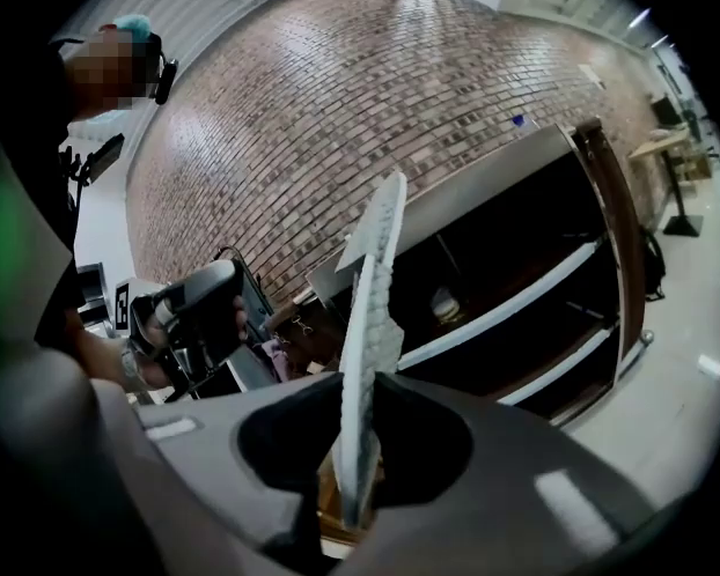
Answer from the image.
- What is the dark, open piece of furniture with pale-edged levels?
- A shelf unit
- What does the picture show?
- A gripper holds a thin, pale object with a ridged side in a room with a brick-patterned wall, a dark shelf unit and a person on the left.
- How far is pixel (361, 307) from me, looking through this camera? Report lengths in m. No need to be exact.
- around 0.10 m
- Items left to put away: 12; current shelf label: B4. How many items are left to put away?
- There are 12 items left to put away.
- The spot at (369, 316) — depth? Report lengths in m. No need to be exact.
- around 0.10 m
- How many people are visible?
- There is one person visible.
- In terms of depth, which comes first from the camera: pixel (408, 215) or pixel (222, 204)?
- pixel (408, 215)
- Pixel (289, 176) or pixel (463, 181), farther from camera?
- pixel (289, 176)
